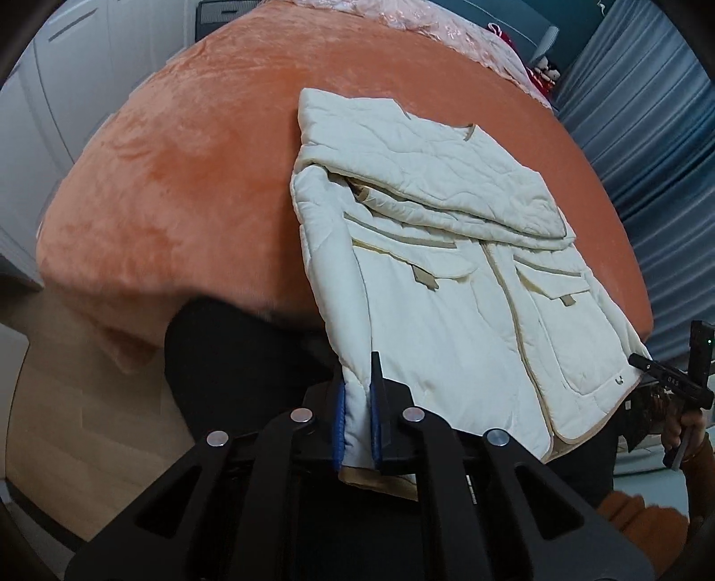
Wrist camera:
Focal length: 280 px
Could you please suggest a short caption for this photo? Folding a white jacket on a bed
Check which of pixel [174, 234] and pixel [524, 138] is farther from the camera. pixel [524, 138]
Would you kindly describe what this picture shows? A white quilted jacket with tan trim lies partly folded on an orange bedspread, with a black gripper at one sleeve, another hand-held device at the right, and blue-grey curtains behind.
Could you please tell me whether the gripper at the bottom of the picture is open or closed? The gripper is mostly closed, with white fabric between its jaws.
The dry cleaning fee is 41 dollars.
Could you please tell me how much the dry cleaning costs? The dry cleaning costs 41 dollars.
